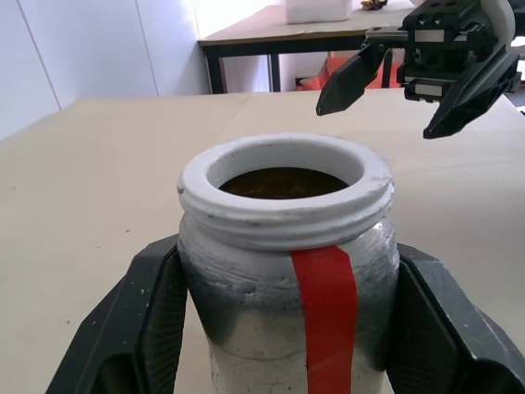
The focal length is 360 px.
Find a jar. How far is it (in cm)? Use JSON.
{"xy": [287, 252], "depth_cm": 6.4}
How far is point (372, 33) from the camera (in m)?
0.25
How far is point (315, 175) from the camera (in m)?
0.09
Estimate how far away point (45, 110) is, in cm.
71.0
